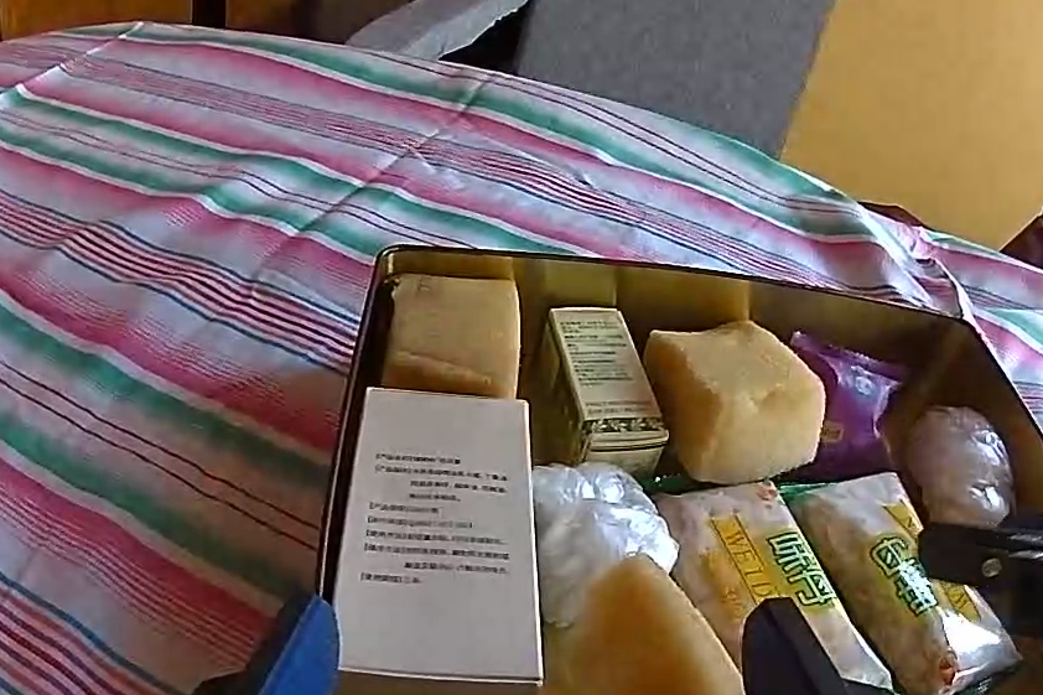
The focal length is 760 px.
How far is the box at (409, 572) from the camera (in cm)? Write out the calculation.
True span ~ 4.9 cm
Edge pixels: (337, 572), (535, 572)
Apparent span = 535 - 337 = 198 px
Distance = focal length * true span / apparent span = 760 * 4.9 / 198 = 18.8 cm
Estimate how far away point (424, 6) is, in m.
0.712
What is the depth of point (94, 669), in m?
0.191
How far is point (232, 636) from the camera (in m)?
0.212
